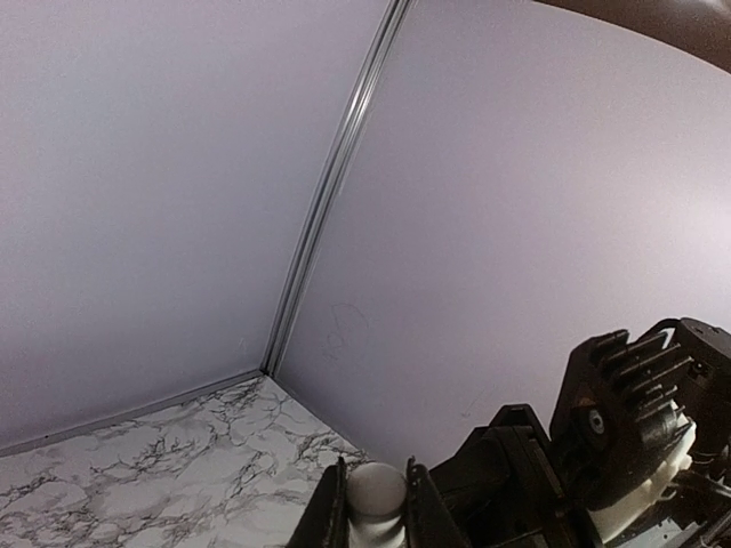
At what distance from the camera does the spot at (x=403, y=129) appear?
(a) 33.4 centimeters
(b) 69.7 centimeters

(b)

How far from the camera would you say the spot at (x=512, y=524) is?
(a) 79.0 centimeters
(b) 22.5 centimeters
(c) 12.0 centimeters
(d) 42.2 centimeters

(c)

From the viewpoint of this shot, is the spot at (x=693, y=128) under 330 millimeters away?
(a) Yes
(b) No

(b)

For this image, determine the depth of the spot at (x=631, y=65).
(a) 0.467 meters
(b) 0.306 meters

(a)

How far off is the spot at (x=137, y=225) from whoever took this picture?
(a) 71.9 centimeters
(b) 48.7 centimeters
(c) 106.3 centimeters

(b)

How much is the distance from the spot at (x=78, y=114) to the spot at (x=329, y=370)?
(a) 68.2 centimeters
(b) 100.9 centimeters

(a)

